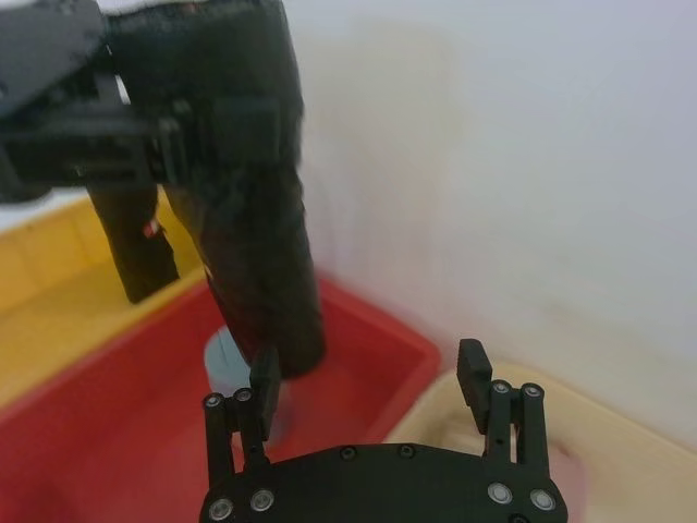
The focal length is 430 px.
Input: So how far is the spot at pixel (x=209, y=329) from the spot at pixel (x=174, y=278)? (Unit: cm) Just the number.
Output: 8.5
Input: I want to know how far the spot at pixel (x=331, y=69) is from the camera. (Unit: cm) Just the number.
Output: 26.1
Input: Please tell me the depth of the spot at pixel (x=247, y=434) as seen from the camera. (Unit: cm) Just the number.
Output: 13.4
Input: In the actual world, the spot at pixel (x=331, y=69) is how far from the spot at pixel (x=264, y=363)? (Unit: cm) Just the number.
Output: 18.7
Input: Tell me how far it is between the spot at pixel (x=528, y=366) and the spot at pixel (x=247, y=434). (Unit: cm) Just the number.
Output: 20.1
